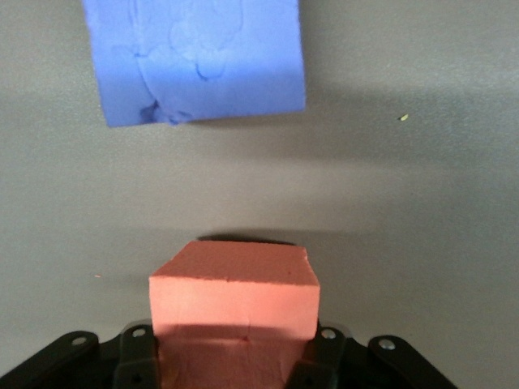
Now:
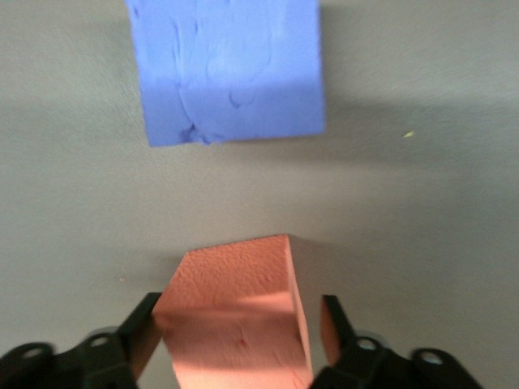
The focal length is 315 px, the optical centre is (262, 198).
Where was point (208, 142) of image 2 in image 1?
[176, 122]
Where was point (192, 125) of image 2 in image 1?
[155, 101]
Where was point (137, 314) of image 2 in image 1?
on the gripper
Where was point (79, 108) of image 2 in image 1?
[44, 89]
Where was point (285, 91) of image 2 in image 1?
[260, 61]
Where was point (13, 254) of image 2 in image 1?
out of view
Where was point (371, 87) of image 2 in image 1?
[362, 66]
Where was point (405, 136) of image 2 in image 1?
[400, 120]
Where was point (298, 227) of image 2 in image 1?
[285, 219]
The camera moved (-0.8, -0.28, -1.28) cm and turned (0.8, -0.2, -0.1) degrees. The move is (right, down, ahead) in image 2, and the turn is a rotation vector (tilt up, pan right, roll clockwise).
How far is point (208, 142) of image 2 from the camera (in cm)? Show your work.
Match in image 1: (176, 122)
Lens distortion: small
Corrected for the turn = (176, 122) rotated by (-0.8, 0.2, 0.1) degrees = (178, 127)
Shift in x = 178 − 208 = -30 px
Pixels from centre = 178 − 262 = -84 px
Depth = (focal length × move right − pixels from centre × move ahead) ÷ shift = (315 × (-0.8) − (-84) × (-1.28)) ÷ (-30) = (-252 − 107.52) ÷ (-30) = -359.52 ÷ (-30) = 12.0 cm
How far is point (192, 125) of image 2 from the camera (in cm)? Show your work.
Match in image 1: (155, 101)
Lens distortion: small
Corrected for the turn = (155, 101) rotated by (-0.8, 0.2, 0.1) degrees = (157, 106)
Shift in x = 157 − 192 = -35 px
Pixels from centre = 157 − 262 = -105 px
Depth = (focal length × move right − pixels from centre × move ahead) ÷ shift = (315 × (-0.8) − (-105) × (-1.28)) ÷ (-35) = (-252 − 134.4) ÷ (-35) = -386.4 ÷ (-35) = 11.0 cm
